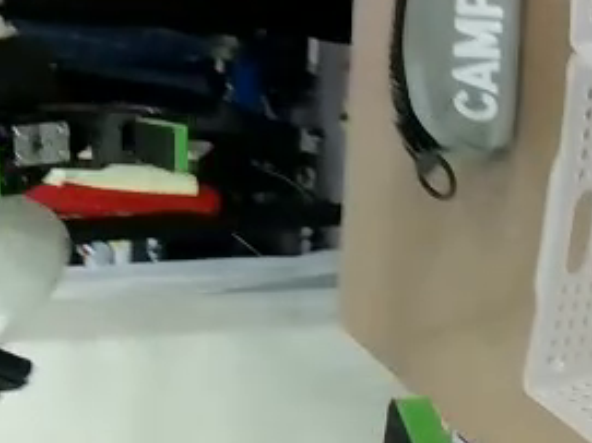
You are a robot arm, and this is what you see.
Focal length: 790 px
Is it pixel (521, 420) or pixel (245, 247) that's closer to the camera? pixel (521, 420)
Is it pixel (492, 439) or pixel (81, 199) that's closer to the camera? pixel (492, 439)
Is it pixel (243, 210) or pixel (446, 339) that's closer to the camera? pixel (446, 339)
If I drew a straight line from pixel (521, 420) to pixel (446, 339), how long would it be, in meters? around 0.12 meters
